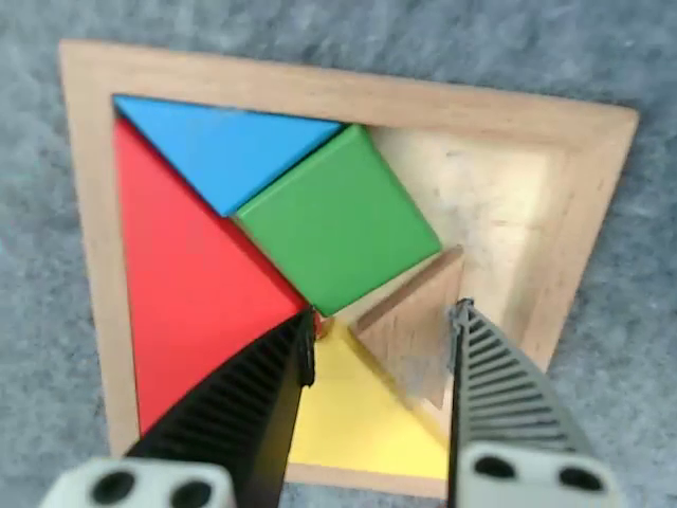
Give me the depth of point (376, 282). [millimeters]
116 mm
Give me the depth of the wood-coloured triangle near (413, 340). [millimeters]
126 mm
Give me the depth of point (47, 280). [millimeters]
130 mm
Give me the depth of point (7, 123). [millimeters]
112 mm
Give me the depth of point (80, 430). [millimeters]
153 mm
Give me the depth of point (526, 297). [millimeters]
120 mm
